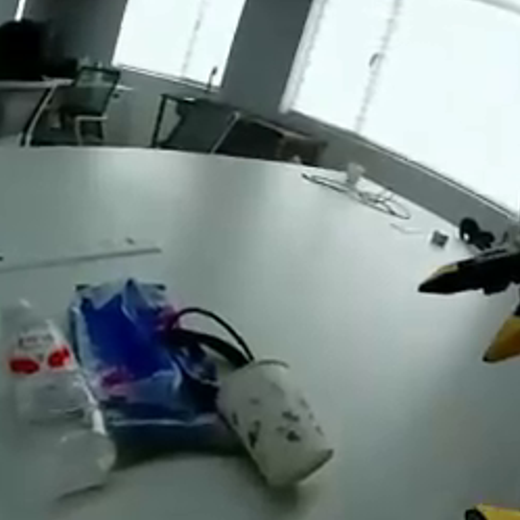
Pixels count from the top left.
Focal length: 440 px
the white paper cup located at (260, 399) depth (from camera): 0.317 m
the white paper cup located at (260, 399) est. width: 0.057 m
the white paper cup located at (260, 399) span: 0.093 m
